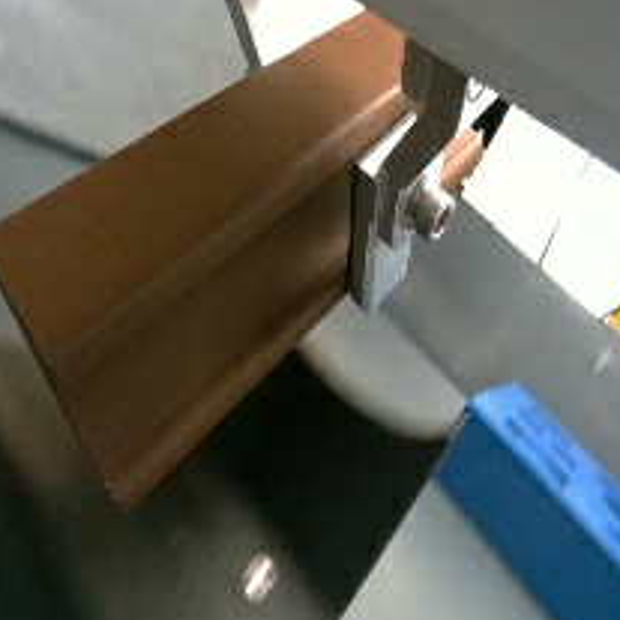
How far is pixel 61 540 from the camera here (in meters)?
0.121

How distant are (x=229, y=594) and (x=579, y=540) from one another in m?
0.235

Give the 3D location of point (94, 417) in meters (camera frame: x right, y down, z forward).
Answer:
(-0.043, 0.016, 0.093)

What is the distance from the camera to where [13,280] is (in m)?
0.084

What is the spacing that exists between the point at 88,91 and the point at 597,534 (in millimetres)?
400

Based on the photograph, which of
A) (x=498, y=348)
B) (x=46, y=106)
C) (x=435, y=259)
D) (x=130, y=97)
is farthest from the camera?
(x=435, y=259)

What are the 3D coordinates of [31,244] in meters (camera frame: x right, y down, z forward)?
(-0.053, -0.009, 0.089)

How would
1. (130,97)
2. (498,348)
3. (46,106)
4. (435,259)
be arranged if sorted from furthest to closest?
(435,259) → (498,348) → (130,97) → (46,106)

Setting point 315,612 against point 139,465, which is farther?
point 315,612

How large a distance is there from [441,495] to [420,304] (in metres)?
0.290

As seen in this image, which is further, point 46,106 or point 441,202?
point 46,106

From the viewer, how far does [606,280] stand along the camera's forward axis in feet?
1.820

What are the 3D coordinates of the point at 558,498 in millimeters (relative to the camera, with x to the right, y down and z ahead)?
(154, 88, 283)

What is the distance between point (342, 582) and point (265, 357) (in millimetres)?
74

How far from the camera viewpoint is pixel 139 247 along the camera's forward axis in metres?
0.090

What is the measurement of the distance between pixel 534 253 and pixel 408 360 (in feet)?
0.700

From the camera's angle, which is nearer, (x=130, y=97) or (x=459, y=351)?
(x=130, y=97)

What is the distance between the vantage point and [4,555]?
0.369 ft

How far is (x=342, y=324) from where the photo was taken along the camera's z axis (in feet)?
1.480

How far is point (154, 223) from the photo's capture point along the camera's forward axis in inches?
3.68

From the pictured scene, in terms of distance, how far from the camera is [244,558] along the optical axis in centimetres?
15.4

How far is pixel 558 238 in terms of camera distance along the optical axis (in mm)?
581

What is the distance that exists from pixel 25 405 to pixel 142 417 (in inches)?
2.63
